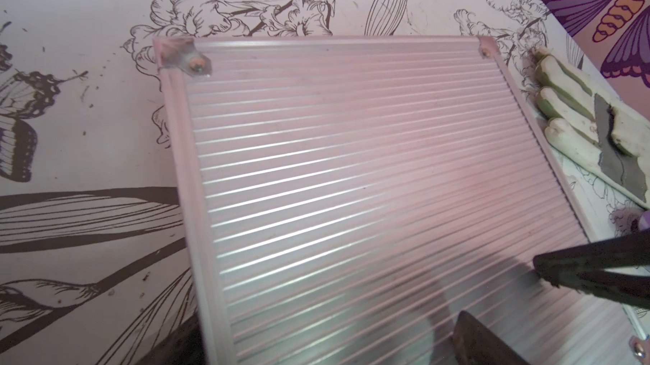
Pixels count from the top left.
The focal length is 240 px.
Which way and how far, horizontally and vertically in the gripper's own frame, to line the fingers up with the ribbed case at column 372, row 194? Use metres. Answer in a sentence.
It's 0.017 m to the right and 0.038 m up in the gripper's frame.
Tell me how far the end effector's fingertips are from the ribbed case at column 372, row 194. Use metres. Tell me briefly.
About 0.052 m straight-line.
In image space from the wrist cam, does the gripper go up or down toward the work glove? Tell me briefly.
Up, toward the work glove.
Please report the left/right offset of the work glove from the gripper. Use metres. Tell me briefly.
Roughly 0.317 m to the right.
